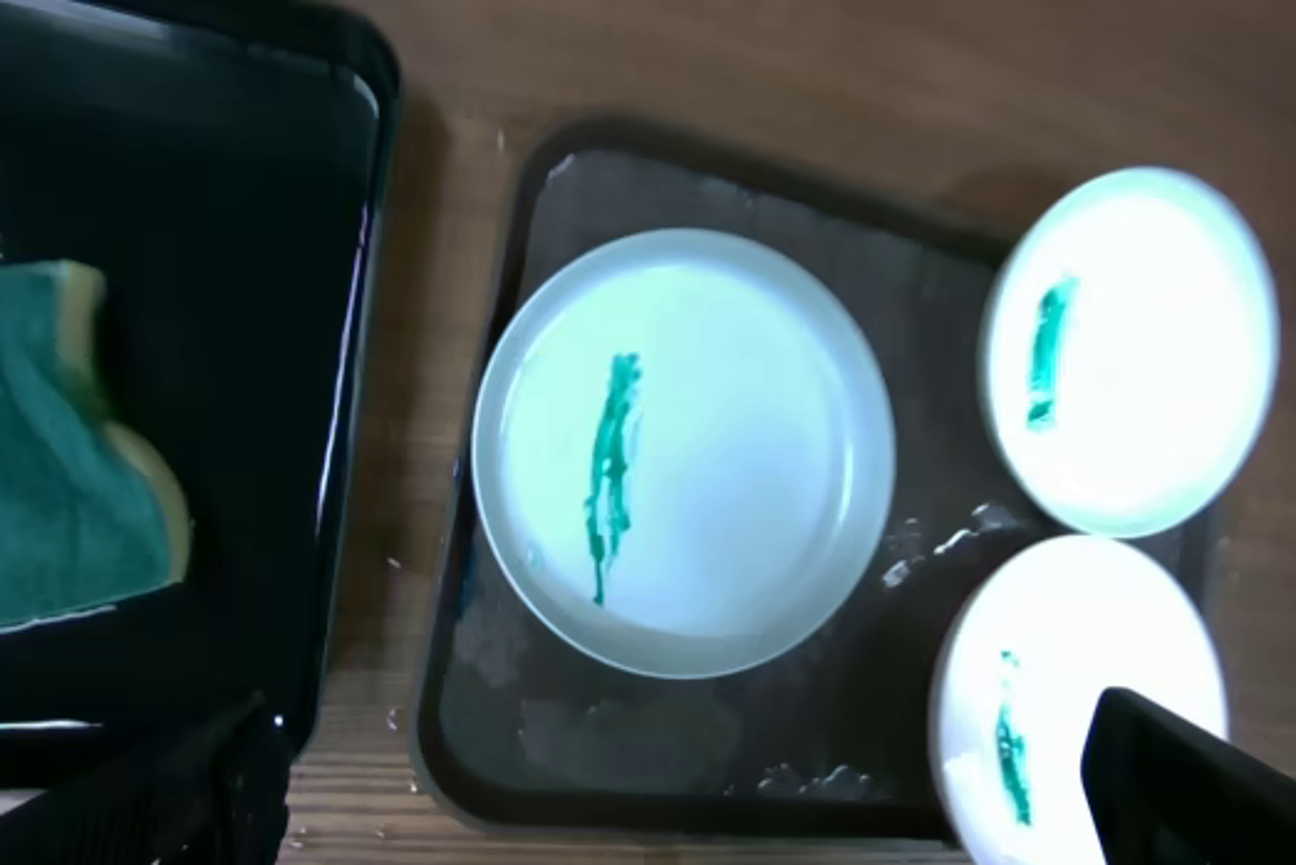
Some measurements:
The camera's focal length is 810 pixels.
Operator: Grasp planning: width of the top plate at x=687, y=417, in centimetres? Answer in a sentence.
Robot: The span of the top plate at x=687, y=417 from edge to edge is 18.3 centimetres.
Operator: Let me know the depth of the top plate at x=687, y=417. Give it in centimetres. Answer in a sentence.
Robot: From the lens, the top plate at x=687, y=417 is about 35.3 centimetres away.
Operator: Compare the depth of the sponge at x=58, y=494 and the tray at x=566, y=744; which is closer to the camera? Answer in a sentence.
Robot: For the sponge at x=58, y=494 versus the tray at x=566, y=744, closer to the camera is the sponge.
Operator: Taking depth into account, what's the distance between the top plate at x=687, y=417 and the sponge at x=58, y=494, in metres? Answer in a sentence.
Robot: The straight-line distance between the top plate at x=687, y=417 and the sponge at x=58, y=494 is 0.226 metres.
